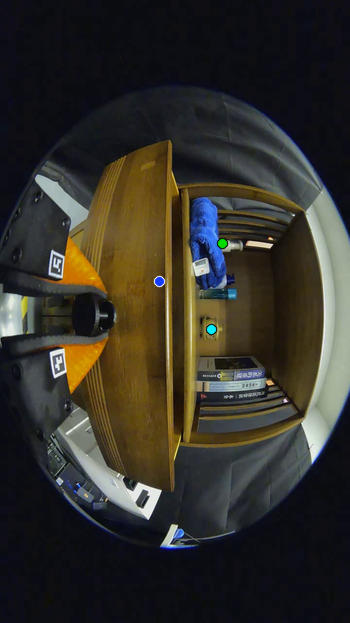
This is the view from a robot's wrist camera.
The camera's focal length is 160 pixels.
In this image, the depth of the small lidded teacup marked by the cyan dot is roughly 50 centimeters.
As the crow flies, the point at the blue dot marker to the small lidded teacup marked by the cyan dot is 41 centimeters.
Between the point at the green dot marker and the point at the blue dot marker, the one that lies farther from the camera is the point at the green dot marker.
